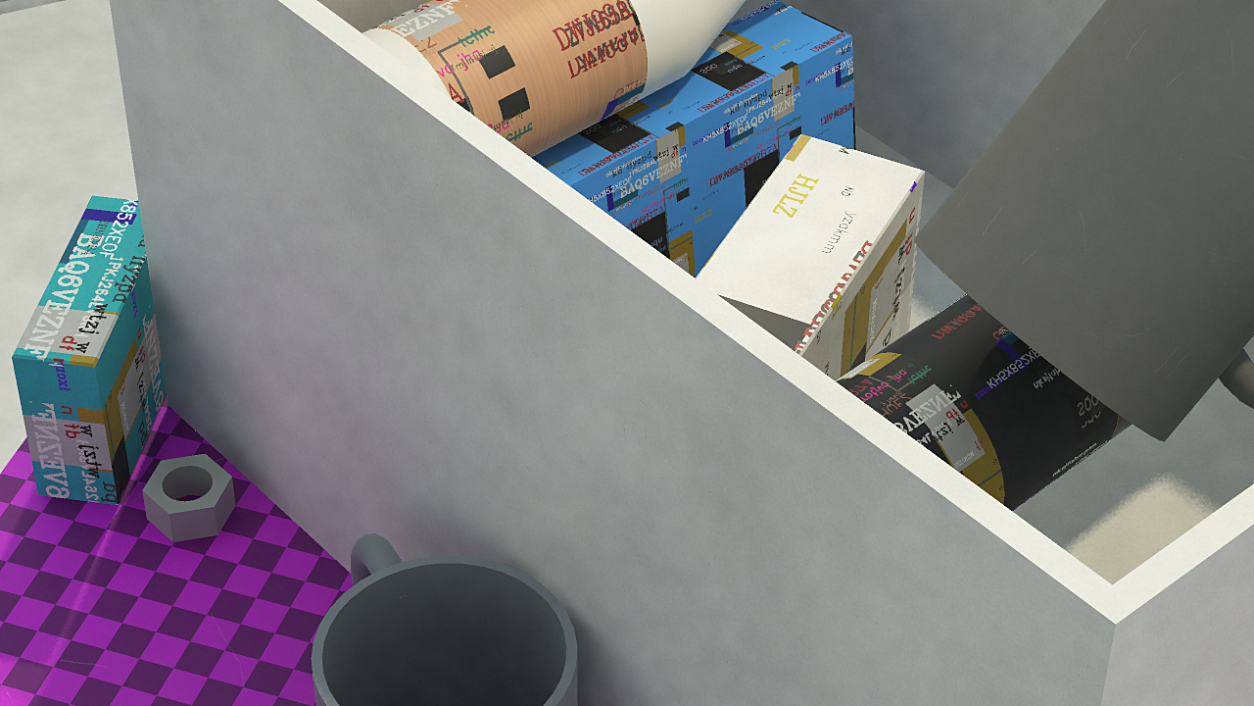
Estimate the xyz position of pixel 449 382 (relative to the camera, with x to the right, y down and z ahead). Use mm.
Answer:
(-50, 8, 779)

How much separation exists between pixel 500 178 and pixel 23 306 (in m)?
1.348

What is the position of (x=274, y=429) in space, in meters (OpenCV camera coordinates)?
(-0.114, 0.025, 0.892)

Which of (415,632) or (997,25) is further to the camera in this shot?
(997,25)

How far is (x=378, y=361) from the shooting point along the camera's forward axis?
0.808 m

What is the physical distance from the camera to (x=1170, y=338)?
704mm

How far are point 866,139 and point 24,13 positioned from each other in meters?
1.350

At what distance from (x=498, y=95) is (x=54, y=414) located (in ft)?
0.591

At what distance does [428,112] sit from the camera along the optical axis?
0.717 meters

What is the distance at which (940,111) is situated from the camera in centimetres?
102.8

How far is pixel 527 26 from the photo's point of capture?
0.871 m

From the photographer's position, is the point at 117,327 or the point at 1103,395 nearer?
the point at 1103,395

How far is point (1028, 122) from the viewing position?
0.722 m

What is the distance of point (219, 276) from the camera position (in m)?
0.870

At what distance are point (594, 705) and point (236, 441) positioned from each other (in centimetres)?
18.7

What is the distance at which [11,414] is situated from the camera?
190.5cm

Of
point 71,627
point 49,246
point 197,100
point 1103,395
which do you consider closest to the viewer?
point 1103,395
